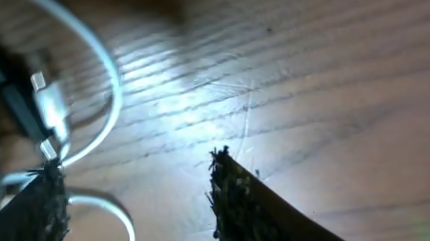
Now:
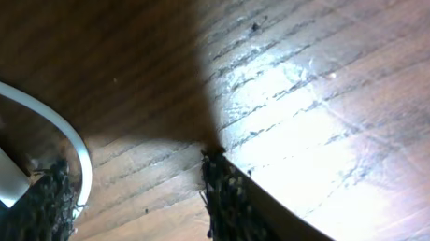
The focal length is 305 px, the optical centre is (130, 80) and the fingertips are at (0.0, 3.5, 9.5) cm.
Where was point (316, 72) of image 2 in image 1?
[298, 72]
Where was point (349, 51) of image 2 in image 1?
[322, 63]
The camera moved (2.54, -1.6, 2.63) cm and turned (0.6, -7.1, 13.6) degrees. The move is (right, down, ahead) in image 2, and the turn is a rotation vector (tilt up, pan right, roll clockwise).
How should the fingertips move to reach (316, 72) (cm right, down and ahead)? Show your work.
In image 1: (298, 72)
Lens distortion: small
Corrected for the turn = (298, 72) rotated by (-0.6, 7.1, -13.6) degrees = (344, 28)
Shift in y = 28 - 72 = -44 px
Pixels from centre = 28 - 80 = -52 px
Depth = (focal length * move down - pixels from centre * move ahead) / shift = (305 * (-1.6) - (-52) * 2.63) / (-44) = (-488 - (-136.76)) / (-44) = -351.24 / (-44) = 8.0 cm
Right of the camera = (x - centre x) * depth / focal length = (316 - 130) * 8.0 / 305 = 4.9 cm
Down from the camera = (y - centre y) * depth / focal length = (72 - 80) * 8.0 / 305 = -0.2 cm
From the fingertips = (right, down, depth) - fingertips = (4.9, -0.2, 8.0) - (0.0, 3.5, 9.5) = (4.9, -3.7, -1.5) cm
If I closed now, would that point be between the fingertips? no
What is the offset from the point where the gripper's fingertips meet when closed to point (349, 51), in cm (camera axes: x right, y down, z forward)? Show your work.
In image 1: (322, 63)
Lens distortion: small
Corrected for the turn = (322, 63) rotated by (-0.6, 7.1, -13.6) degrees = (369, 11)
Shift in y = 11 - 51 = -40 px
Pixels from centre = 11 - 80 = -69 px
Depth = (focal length * move down - pixels from centre * move ahead) / shift = (305 * (-1.6) - (-69) * 2.63) / (-40) = (-488 - (-181.47)) / (-40) = -306.53 / (-40) = 7.7 cm
Right of the camera = (x - centre x) * depth / focal length = (349 - 130) * 7.7 / 305 = 5.5 cm
Down from the camera = (y - centre y) * depth / focal length = (51 - 80) * 7.7 / 305 = -0.7 cm
From the fingertips = (right, down, depth) - fingertips = (5.5, -0.7, 7.7) - (0.0, 3.5, 9.5) = (5.5, -4.2, -1.8) cm
If I closed now, would that point be between the fingertips? no
